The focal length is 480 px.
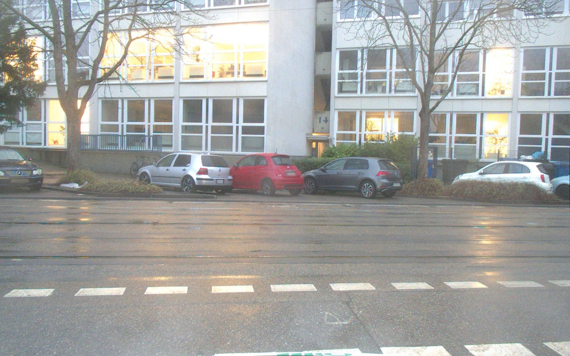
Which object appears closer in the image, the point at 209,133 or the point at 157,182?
the point at 157,182

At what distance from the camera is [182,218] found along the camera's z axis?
35.1 ft

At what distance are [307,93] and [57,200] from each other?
19.1 meters

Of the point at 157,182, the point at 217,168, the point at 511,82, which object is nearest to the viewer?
the point at 217,168

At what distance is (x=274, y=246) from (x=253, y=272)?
65.0 inches

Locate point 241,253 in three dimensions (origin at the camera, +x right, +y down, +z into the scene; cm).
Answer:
(-71, 110, 712)

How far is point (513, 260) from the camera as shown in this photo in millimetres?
7041

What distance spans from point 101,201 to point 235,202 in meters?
4.11

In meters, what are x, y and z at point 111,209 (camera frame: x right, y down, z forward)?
(-4.48, 0.82, 12.07)

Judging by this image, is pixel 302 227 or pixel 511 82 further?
pixel 511 82

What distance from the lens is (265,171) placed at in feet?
57.0

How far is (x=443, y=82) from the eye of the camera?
3503 cm

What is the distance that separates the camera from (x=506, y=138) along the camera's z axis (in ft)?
107

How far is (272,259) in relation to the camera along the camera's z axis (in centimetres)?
683

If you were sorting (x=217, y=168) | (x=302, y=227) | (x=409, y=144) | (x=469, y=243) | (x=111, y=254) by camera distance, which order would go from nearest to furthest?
(x=111, y=254), (x=469, y=243), (x=302, y=227), (x=217, y=168), (x=409, y=144)

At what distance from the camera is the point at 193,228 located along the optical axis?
9.20 meters

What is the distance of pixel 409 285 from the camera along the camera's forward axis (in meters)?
5.73

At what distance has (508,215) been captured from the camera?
42.1ft

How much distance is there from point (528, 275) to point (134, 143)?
22.7m

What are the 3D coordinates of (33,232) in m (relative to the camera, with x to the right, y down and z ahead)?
(-4.48, 0.95, 8.36)

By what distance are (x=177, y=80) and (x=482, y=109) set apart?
60.9ft

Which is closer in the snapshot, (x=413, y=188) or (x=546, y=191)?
(x=546, y=191)

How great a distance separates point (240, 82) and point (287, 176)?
9.84m
